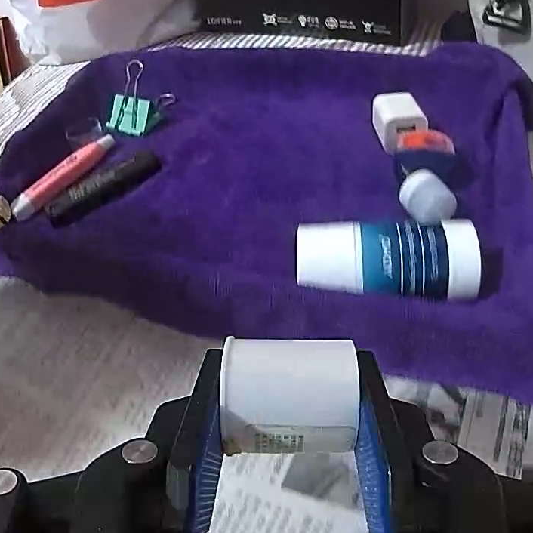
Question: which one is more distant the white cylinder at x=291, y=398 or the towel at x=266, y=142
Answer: towel

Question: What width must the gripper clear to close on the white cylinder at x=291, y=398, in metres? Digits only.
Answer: 0.031

